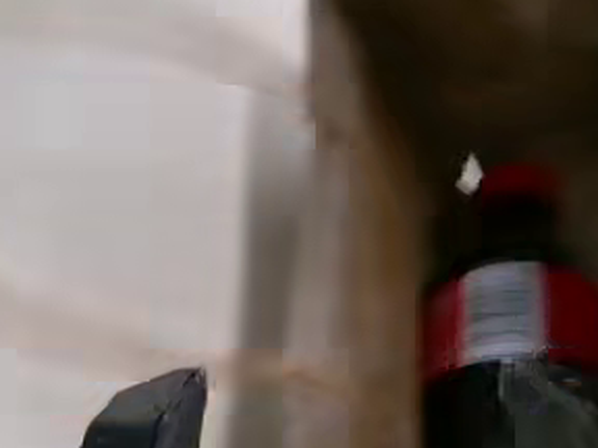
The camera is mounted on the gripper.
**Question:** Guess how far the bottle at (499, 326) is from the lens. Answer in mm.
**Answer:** approx. 203 mm

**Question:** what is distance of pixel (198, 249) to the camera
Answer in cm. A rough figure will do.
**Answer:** approx. 24 cm

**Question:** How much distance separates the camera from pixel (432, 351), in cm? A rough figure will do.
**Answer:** approx. 21 cm

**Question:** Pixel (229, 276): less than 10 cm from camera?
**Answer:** no

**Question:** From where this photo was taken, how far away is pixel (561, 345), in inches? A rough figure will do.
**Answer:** approx. 8 in

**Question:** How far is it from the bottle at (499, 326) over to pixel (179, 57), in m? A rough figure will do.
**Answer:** approx. 0.14 m

